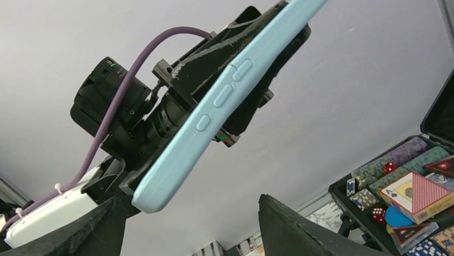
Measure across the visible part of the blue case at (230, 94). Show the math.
Physical size ≈ 1.3 cm
Edges: (215, 82), (240, 102)
Size in pixels = √((240 - 215)² + (102 - 82)²) = 32 px
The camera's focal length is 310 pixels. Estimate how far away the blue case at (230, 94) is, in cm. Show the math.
Depth = focal length × physical size / size in pixels = 310 × 1.3 / 32 = 12.6 cm
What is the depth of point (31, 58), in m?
0.62
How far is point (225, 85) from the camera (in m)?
0.12
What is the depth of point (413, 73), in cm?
69.7
